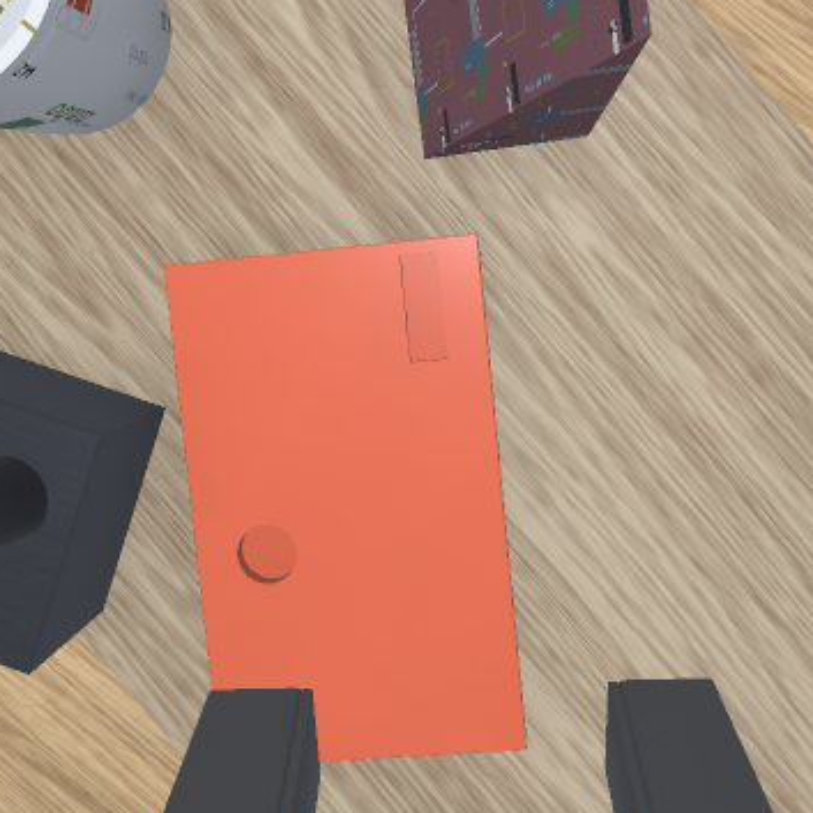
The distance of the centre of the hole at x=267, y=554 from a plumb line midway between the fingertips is 11.0 centimeters.
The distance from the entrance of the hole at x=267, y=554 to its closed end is 0.7 centimeters.
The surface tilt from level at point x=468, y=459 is 0°.
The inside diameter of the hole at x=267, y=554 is 2.3 centimeters.
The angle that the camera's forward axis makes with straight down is 10°.
